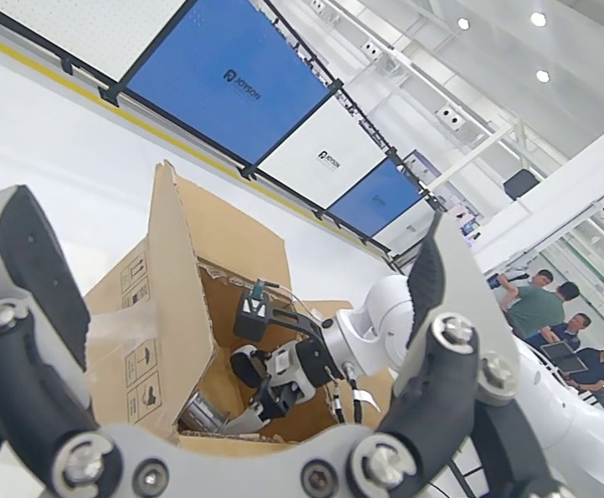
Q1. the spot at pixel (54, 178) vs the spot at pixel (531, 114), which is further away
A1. The spot at pixel (531, 114)

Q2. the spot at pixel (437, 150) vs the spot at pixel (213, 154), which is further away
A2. The spot at pixel (437, 150)

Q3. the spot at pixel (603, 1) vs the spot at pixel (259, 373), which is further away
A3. The spot at pixel (603, 1)

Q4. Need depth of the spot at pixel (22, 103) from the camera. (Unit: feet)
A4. 5 feet

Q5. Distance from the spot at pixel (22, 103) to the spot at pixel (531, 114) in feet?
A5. 32 feet

